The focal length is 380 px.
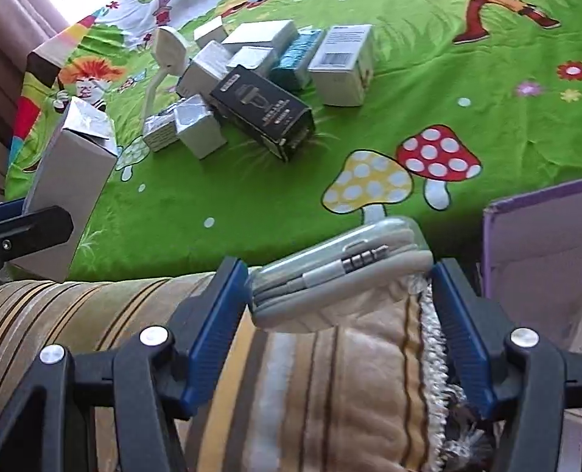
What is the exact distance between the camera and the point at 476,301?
8.6 cm

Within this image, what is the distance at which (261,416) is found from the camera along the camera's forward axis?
0.143 metres

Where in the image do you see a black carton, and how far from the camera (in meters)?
(262, 109), 0.275 meters

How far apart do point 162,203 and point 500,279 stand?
30.0cm

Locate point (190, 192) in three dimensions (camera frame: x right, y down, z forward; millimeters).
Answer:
(-92, -37, 333)

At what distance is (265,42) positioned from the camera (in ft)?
1.121

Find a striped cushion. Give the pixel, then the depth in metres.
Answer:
(305,426), 0.138 metres

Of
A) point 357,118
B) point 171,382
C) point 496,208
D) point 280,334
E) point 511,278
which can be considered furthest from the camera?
point 357,118

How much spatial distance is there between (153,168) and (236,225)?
14.7 cm

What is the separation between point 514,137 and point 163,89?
0.425 meters

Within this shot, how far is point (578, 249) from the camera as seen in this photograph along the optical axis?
0.229 meters

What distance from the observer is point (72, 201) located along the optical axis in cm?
16.8

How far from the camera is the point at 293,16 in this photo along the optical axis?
16.59 inches

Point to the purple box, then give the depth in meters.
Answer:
(579, 213), 0.206 meters

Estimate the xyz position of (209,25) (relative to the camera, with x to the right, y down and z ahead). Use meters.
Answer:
(-0.113, -0.260, 0.415)

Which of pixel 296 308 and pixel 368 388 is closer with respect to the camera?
pixel 296 308

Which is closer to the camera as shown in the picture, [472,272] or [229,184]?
[472,272]

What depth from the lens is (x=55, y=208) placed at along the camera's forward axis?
161 millimetres

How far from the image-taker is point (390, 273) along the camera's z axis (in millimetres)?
108

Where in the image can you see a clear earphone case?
[341,274]

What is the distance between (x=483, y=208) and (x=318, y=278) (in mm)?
154
